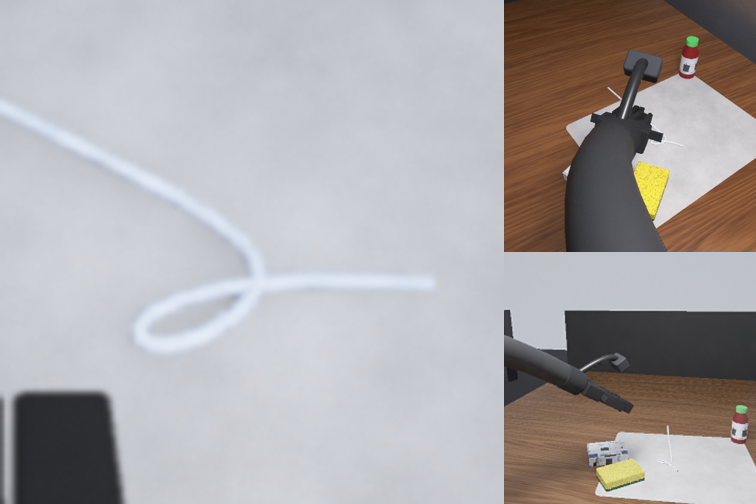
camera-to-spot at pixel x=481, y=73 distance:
32.7cm.
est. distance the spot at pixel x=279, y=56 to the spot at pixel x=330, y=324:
7.6cm.
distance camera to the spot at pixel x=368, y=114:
32.0cm.
